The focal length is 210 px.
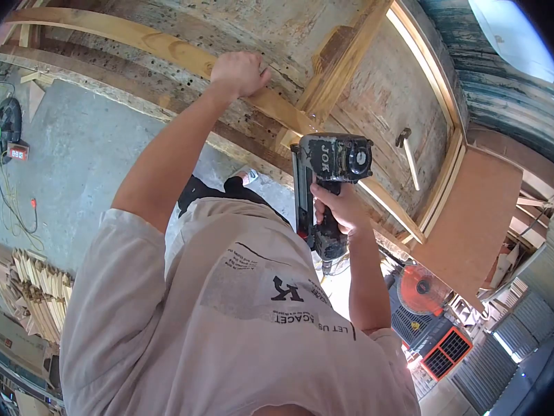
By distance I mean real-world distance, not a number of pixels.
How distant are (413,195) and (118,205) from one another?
1118mm

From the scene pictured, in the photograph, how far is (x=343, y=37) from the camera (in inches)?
16.62

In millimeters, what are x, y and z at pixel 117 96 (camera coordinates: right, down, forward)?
(-344, -251, 318)

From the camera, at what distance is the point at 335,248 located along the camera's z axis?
0.40 metres

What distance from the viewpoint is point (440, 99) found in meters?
0.71

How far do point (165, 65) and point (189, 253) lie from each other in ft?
1.34

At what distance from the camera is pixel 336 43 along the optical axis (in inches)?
16.77

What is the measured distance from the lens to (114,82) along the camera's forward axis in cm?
26.9

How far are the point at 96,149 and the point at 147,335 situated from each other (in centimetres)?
122.1

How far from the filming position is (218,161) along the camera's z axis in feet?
3.91

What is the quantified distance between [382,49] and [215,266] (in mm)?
832

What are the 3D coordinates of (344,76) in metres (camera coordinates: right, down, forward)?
(0.166, -0.315, 0.423)

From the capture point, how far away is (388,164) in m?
0.74

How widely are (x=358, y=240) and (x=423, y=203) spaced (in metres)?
0.92

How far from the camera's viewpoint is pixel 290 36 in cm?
42.0

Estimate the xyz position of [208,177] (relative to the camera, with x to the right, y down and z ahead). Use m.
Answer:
(-0.399, -0.179, 1.187)

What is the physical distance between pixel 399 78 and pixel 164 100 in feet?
2.62

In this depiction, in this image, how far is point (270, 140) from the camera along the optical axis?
51.9 centimetres
